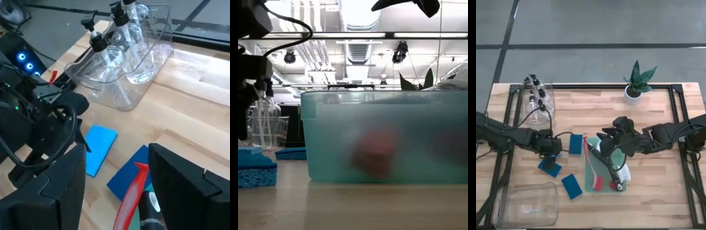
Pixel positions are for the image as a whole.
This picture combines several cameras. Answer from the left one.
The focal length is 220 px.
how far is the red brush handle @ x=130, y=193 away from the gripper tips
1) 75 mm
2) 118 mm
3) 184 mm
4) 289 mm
3)

